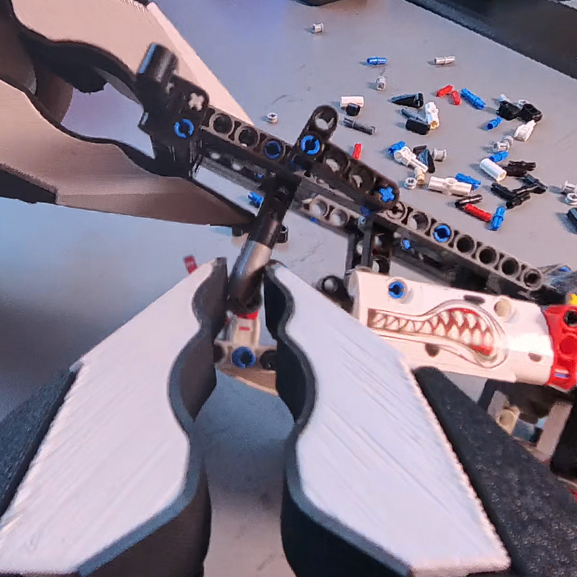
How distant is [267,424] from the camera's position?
224 mm

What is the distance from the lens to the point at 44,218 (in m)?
0.307

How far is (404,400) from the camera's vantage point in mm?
89

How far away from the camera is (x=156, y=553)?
6.5 centimetres

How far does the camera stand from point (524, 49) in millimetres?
474

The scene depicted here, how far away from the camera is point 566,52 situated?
1.552ft

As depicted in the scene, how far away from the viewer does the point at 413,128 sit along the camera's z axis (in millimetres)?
380
